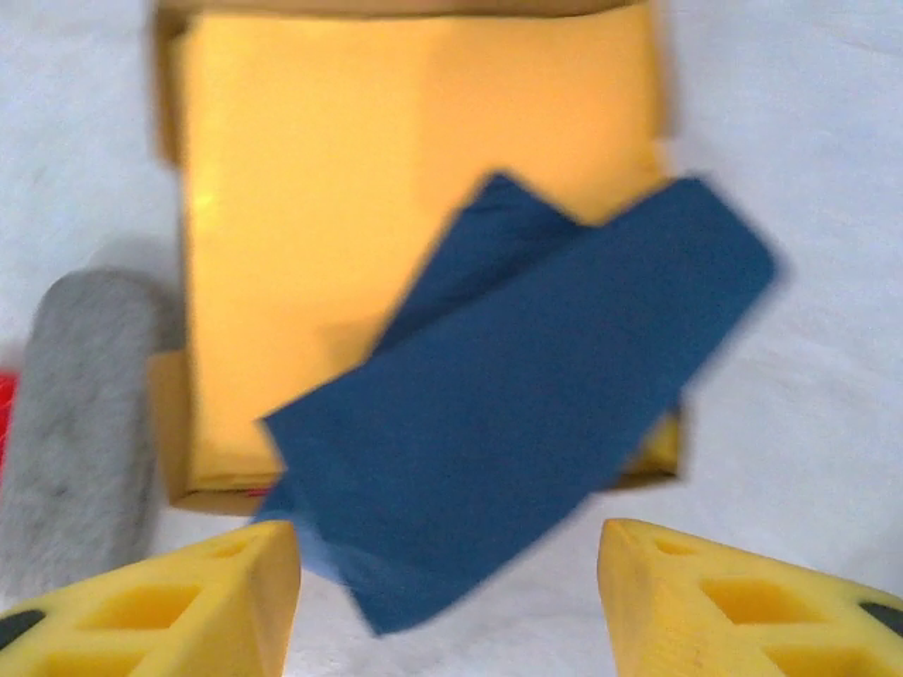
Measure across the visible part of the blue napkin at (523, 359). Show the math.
Actual size ≈ 20.7 cm
Opposite edges: (331, 563), (695, 179)
Size in the image = sqrt((695 - 331)^2 + (563 - 179)^2) = 529 px
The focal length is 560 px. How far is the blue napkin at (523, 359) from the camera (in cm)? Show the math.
Distance from the camera = focal length * actual size / size in the image = 560 * 20.7 / 529 = 21.9 cm
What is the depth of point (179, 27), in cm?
22.7
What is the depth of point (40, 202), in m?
0.28
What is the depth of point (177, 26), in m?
0.23
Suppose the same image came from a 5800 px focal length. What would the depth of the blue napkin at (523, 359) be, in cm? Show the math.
Distance from the camera = focal length * actual size / size in the image = 5800 * 20.7 / 529 = 227.0 cm
